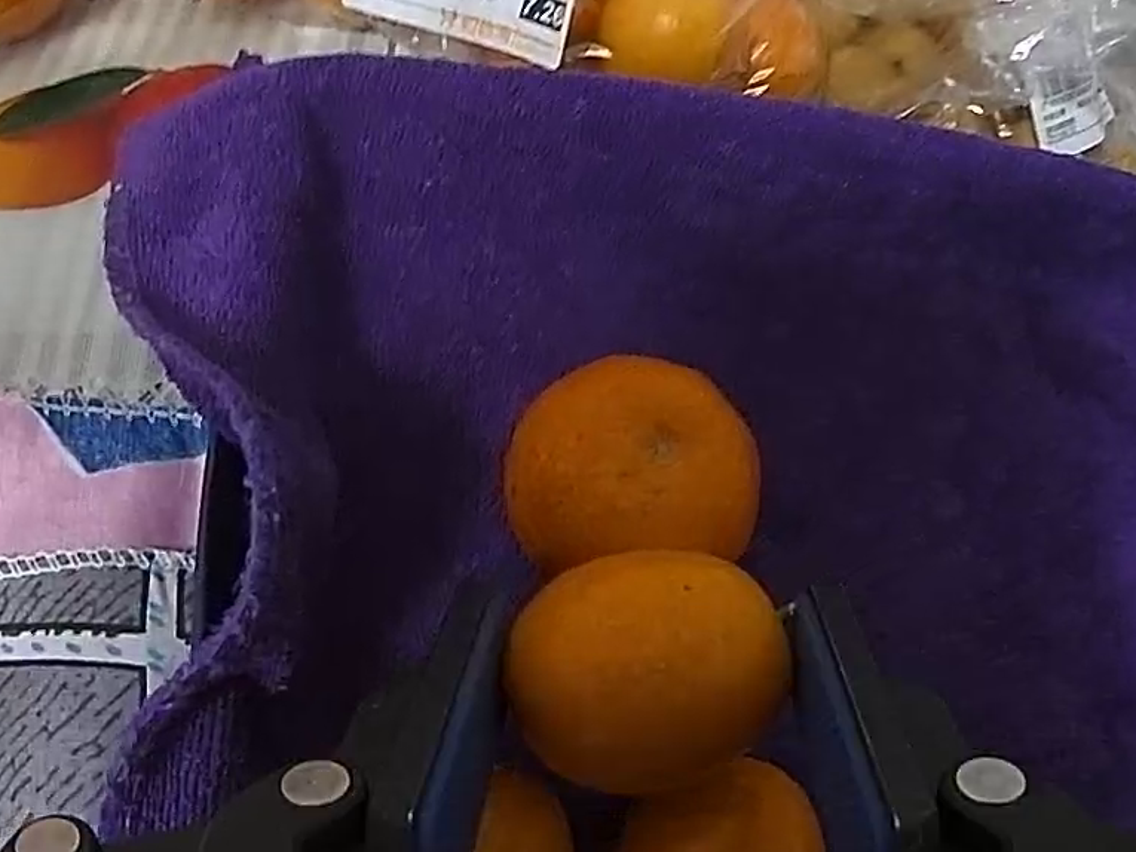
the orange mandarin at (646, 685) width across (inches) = 1.4
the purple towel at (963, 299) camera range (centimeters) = 20.2
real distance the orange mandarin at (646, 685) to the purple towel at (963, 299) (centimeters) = 13.6
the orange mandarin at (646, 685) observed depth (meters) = 0.101
